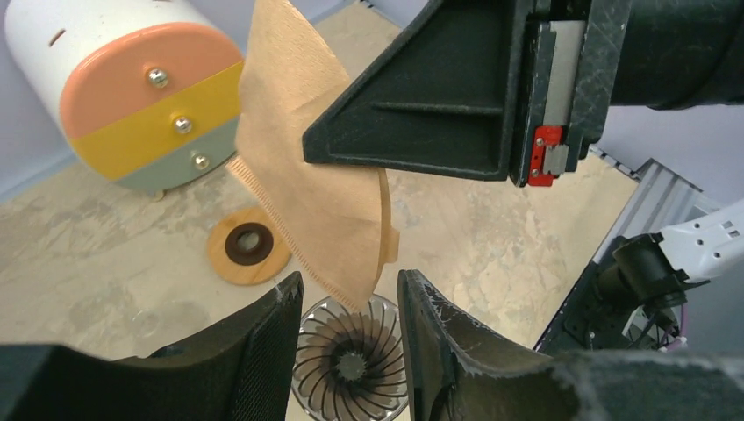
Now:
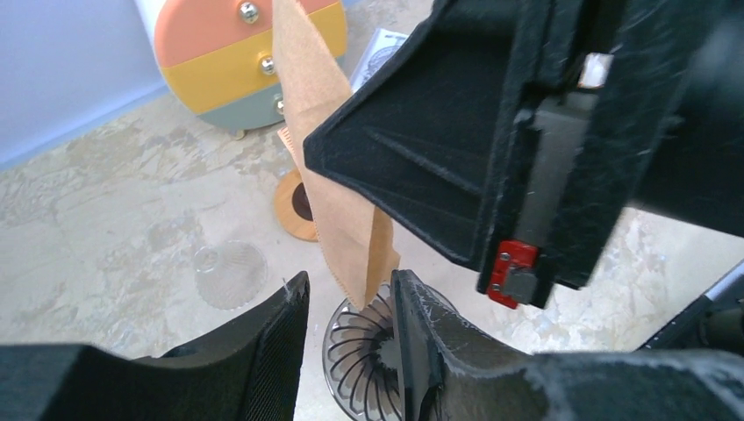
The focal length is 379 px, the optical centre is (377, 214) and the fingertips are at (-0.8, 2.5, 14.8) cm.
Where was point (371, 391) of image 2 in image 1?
[339, 403]
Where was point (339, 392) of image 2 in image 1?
[309, 406]
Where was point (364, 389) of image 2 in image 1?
[332, 402]
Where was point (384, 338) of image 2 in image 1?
[341, 354]
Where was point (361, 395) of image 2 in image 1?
[331, 407]
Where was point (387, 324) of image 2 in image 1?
[341, 338]
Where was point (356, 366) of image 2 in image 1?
[320, 382]
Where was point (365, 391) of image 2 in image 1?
[333, 403]
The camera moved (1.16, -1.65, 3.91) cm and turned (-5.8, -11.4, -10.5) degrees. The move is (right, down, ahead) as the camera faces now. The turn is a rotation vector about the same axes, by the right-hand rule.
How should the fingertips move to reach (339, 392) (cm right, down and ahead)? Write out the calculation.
Same point in image 1: (309, 406)
Lens distortion: small
With the camera's turn undone = (309, 406) rotated by (5.8, 11.4, 10.5) degrees = (358, 349)
Shift in y = 349 - 392 = -43 px
Pixels from centre = 349 - 214 = 135 px
Depth = (focal length * move down - pixels from centre * move ahead) / shift = (379 * (-1.65) - 135 * 3.91) / (-43) = (-625.35 - 527.85) / (-43) = -1153.2 / (-43) = 26.8 cm
Right of the camera ~ -2.7 cm
Down from the camera ~ 12.7 cm
From the fingertips = (right, down, depth) - fingertips = (-2.7, 12.7, 26.8) - (-0.8, 2.5, 14.8) = (-1.9, 10.2, 12.0) cm
Between the fingers? no
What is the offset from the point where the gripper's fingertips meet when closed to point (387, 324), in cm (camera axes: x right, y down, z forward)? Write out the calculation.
Same point in image 1: (341, 338)
Lens distortion: small
With the camera's turn undone = (341, 338) rotated by (5.8, 11.4, 10.5) degrees = (398, 295)
Shift in y = 295 - 324 = -29 px
Pixels from centre = 295 - 214 = 81 px
Depth = (focal length * move down - pixels from centre * move ahead) / shift = (379 * (-1.65) - 81 * 3.91) / (-29) = (-625.35 - 316.71) / (-29) = -942.06 / (-29) = 32.5 cm
Right of the camera = (x - centre x) * depth / focal length = (387 - 377) * 32.5 / 379 = 0.9 cm
Down from the camera = (y - centre y) * depth / focal length = (324 - 214) * 32.5 / 379 = 9.4 cm
From the fingertips = (right, down, depth) - fingertips = (0.9, 9.4, 32.5) - (-0.8, 2.5, 14.8) = (1.7, 6.9, 17.7) cm
Between the fingers? no
